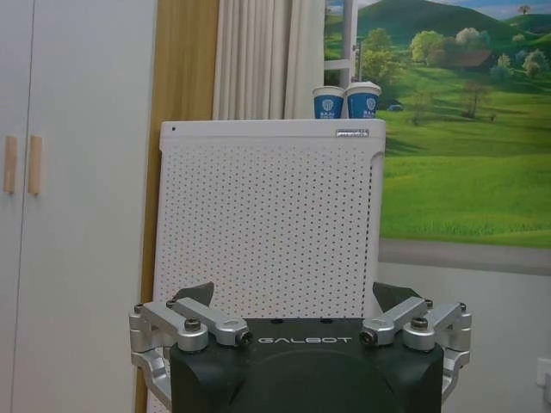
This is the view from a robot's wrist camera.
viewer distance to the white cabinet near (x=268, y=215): 79 cm
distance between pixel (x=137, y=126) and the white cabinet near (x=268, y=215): 41 cm
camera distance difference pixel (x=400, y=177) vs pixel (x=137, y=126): 30 cm
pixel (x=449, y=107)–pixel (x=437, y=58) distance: 17 cm
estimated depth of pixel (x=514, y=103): 107 cm
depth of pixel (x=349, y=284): 74 cm
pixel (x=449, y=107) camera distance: 112 cm
